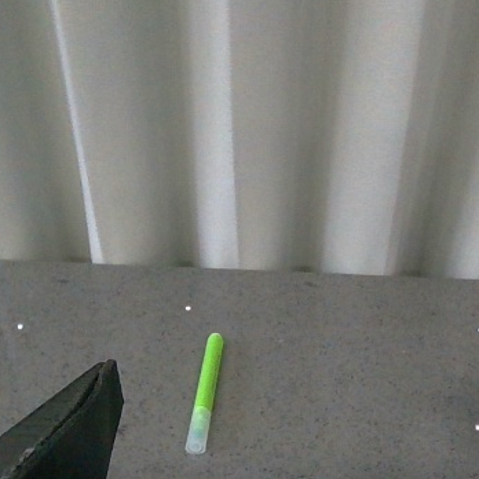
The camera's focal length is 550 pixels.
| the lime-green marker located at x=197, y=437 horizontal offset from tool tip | left 8 centimeters |
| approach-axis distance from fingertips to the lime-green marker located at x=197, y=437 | 23 centimeters |
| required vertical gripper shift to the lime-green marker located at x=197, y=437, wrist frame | down 26 centimeters |
